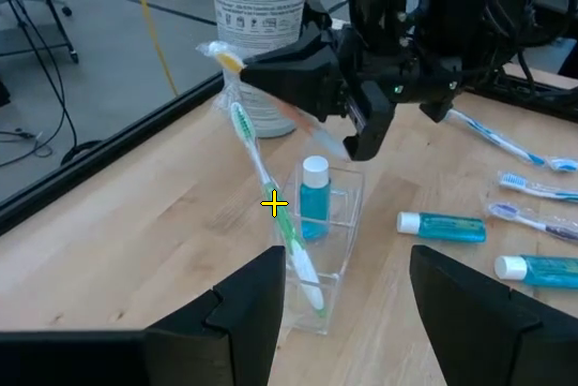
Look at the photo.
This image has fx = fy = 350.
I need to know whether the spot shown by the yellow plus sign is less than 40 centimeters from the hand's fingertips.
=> Yes.
